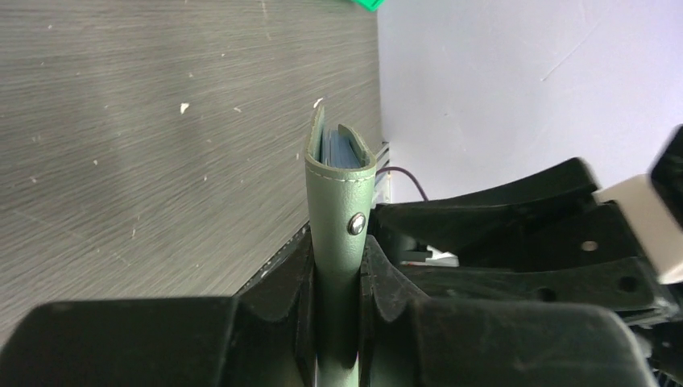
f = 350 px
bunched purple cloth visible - no
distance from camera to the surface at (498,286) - 17 cm
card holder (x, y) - (341,210)
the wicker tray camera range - not in this picture
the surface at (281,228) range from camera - 43 cm
